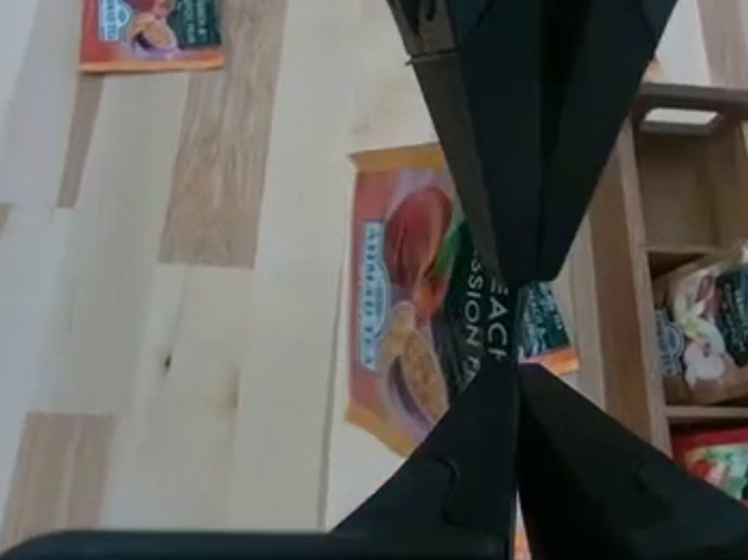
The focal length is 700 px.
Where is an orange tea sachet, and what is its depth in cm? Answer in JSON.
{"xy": [151, 11], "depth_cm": 38.6}
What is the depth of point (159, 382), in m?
0.316
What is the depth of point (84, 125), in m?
0.358
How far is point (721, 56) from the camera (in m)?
0.440
